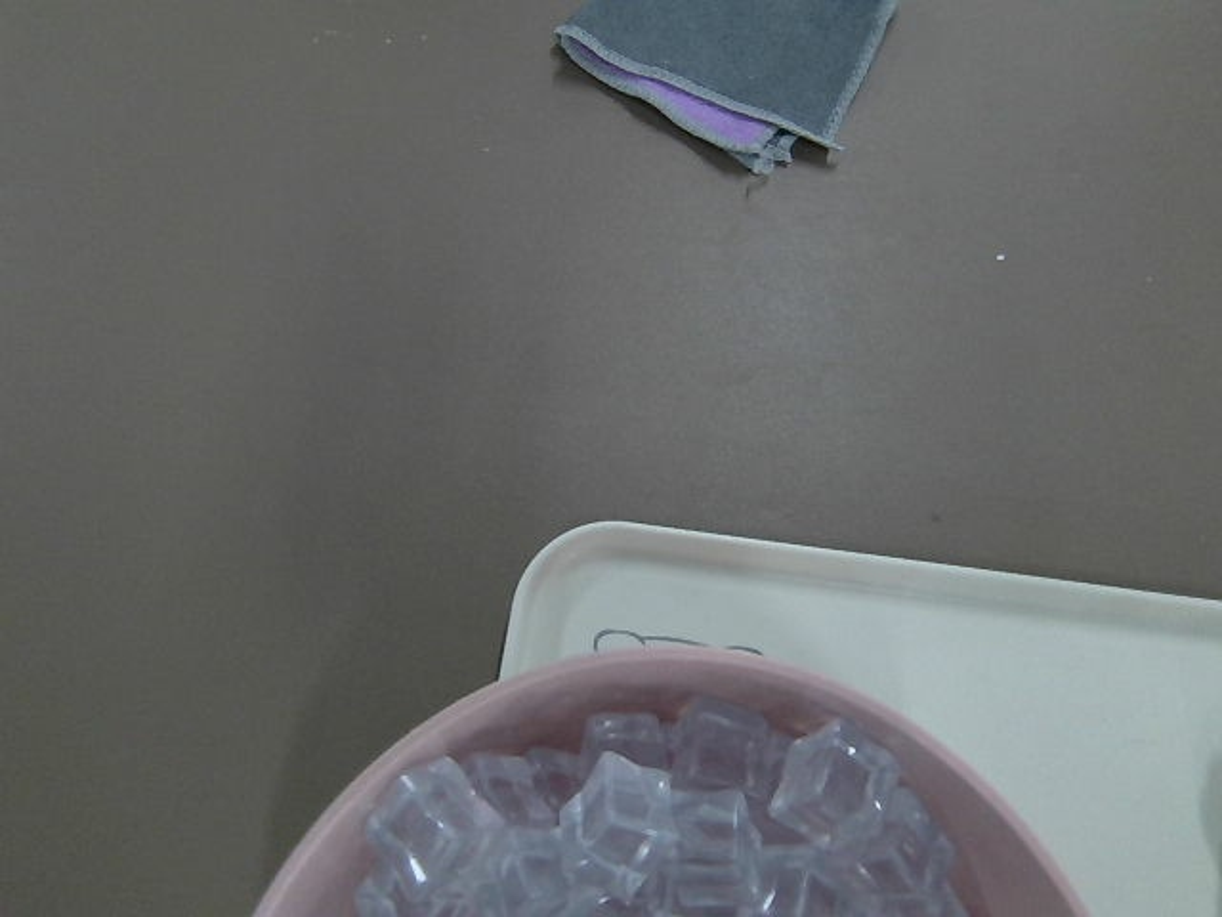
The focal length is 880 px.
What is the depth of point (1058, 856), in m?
0.29
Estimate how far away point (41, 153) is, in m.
0.39
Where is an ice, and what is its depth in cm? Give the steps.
Pixel: (837, 778)
Edge pixels: (808, 837), (860, 733)
Size in pixels = √((860 − 808)² + (837 − 733)²) = 116 px
Physical size ≈ 3.0 cm
Distance from the camera = focal length × physical size / size in pixels = 880 × 3.0 / 116 = 22.8 cm
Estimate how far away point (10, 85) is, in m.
0.40
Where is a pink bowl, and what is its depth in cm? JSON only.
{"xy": [1007, 877], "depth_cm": 21.0}
